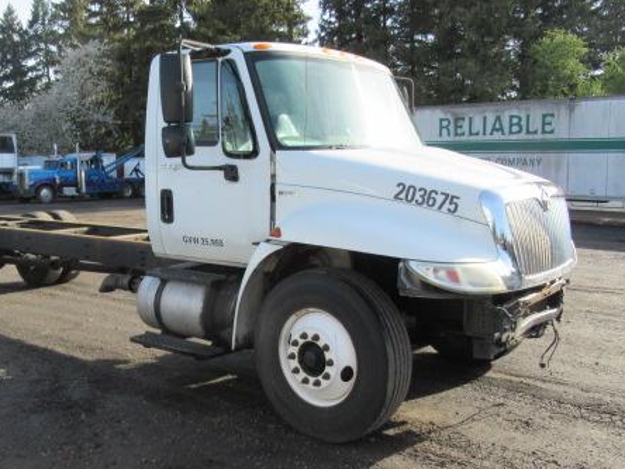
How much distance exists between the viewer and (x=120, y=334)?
755 cm

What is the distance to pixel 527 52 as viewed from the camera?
39665mm

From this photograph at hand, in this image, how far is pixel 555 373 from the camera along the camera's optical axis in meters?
6.17

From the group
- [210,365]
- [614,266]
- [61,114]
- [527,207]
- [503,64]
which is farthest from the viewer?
[61,114]

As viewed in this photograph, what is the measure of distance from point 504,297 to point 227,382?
102 inches

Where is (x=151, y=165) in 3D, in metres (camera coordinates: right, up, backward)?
(-1.36, 0.58, -5.88)

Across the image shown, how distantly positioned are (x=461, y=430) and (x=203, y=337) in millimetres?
2041

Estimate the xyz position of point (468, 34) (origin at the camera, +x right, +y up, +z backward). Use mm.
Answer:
(7969, 10252, -36277)

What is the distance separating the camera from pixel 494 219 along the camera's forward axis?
427 cm

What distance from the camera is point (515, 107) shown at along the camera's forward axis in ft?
75.4

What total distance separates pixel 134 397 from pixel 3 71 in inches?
3190

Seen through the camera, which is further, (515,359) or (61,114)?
(61,114)

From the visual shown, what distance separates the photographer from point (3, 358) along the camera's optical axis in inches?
261

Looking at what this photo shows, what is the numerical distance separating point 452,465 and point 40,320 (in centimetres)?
565

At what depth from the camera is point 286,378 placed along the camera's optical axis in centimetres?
472

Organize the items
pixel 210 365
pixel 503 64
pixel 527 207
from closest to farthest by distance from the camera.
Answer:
pixel 527 207 → pixel 210 365 → pixel 503 64

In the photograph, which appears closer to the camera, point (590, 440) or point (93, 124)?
point (590, 440)

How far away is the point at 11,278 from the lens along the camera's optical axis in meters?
11.4

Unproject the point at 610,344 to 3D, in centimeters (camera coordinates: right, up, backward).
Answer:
(304, -112, -723)

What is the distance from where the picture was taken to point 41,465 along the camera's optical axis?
430cm

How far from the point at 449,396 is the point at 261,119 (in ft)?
8.63

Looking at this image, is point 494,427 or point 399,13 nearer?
point 494,427

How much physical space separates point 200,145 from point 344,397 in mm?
2205
